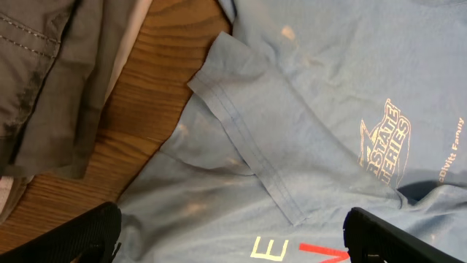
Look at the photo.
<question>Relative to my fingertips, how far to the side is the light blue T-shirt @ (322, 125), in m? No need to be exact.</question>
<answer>Right: 0.08 m</answer>
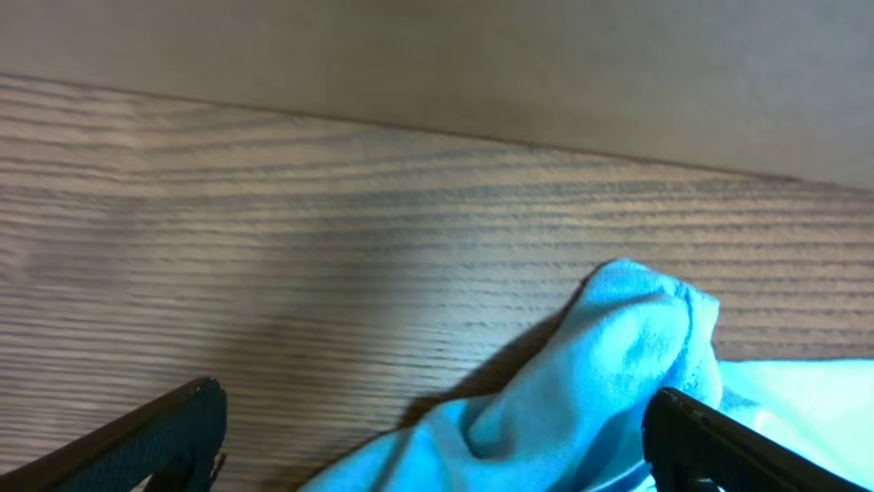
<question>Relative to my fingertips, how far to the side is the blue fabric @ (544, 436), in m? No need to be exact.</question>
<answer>Right: 0.04 m</answer>
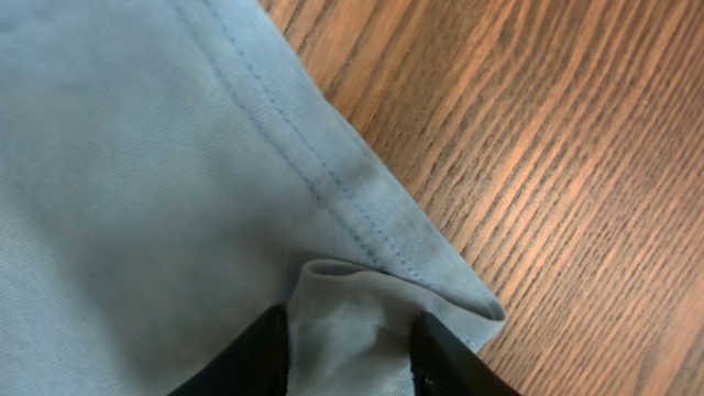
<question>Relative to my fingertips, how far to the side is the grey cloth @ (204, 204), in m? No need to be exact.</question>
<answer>Left: 0.04 m</answer>
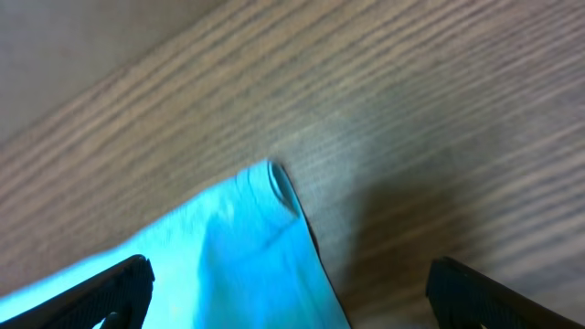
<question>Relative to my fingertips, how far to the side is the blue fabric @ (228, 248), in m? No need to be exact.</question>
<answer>Left: 0.03 m</answer>
